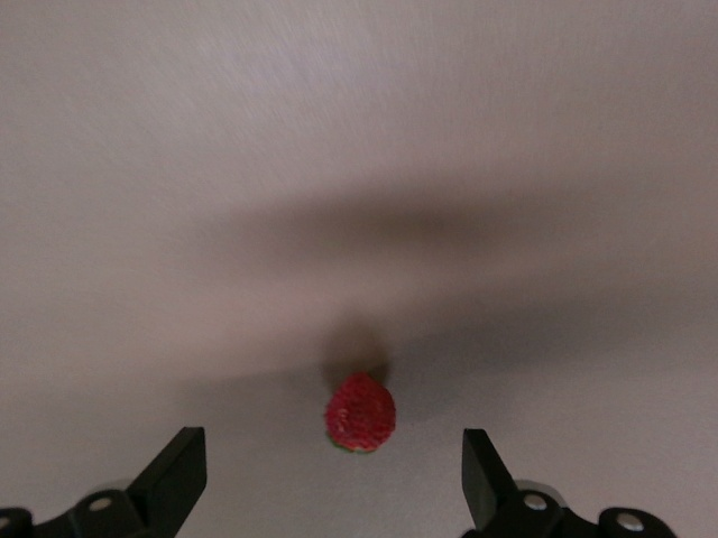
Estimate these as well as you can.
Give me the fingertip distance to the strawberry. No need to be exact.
Close to 18 millimeters.

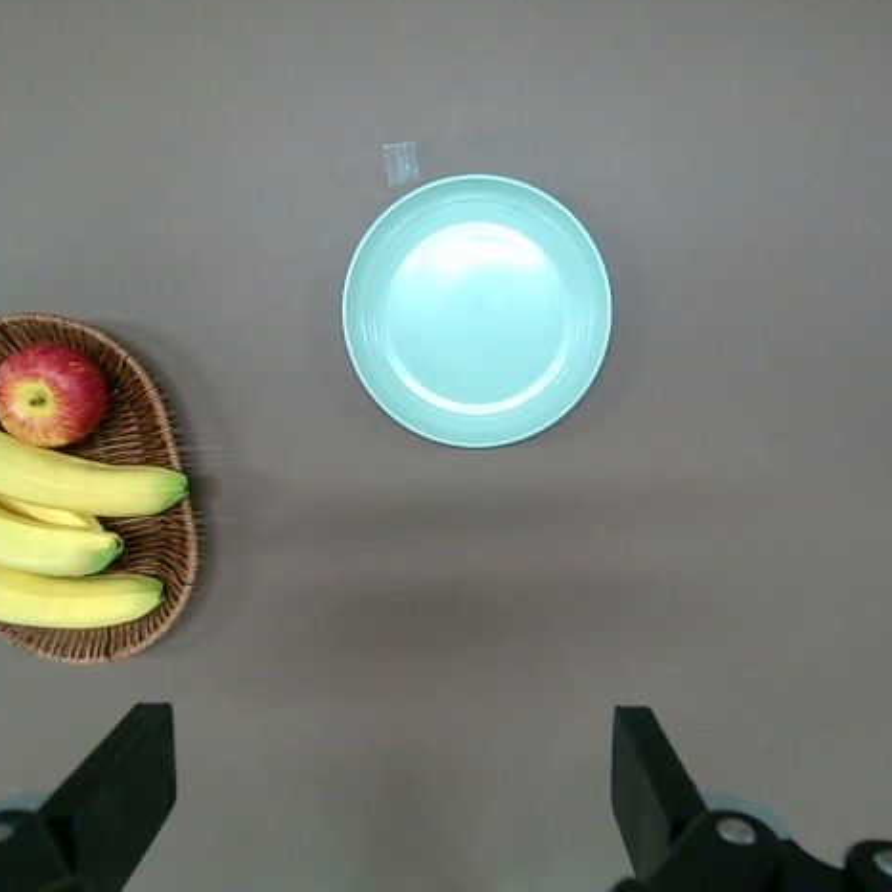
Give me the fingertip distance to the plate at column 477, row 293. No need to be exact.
Close to 434 millimeters.

